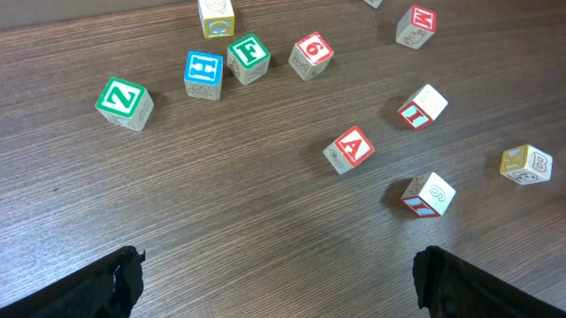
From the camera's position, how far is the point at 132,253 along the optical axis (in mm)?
90

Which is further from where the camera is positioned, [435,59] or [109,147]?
[435,59]

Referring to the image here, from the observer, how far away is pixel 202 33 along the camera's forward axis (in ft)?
0.947

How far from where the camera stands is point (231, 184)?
0.256 metres

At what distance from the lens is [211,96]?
0.870ft

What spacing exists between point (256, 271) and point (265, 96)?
0.163 meters

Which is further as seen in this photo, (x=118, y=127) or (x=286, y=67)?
(x=286, y=67)

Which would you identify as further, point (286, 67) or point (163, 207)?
point (286, 67)

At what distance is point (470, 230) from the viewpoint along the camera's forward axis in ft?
0.956

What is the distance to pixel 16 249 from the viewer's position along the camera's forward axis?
21.2 cm

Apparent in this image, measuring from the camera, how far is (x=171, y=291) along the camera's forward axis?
0.224 meters

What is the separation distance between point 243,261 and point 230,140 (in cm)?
10.7

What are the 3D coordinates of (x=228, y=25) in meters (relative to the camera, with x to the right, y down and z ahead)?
(-0.054, -0.131, 0.278)

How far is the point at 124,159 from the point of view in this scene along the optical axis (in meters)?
0.243

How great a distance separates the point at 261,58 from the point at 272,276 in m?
0.192

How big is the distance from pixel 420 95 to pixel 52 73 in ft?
1.120

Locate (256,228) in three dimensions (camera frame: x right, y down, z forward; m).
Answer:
(-0.024, 0.060, 0.250)
